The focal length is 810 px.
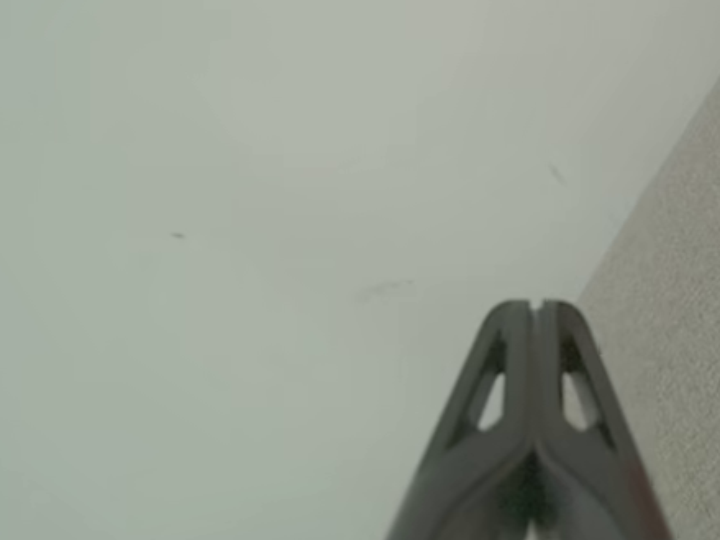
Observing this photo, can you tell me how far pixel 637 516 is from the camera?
6.9cm

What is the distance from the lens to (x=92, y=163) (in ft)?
1.565

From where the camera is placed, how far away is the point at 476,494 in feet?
0.248

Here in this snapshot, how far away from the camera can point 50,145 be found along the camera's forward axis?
0.474 m

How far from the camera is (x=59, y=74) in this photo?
45.9 centimetres

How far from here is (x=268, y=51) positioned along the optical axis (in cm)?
44.7

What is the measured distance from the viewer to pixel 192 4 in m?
0.439

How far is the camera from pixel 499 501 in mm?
77
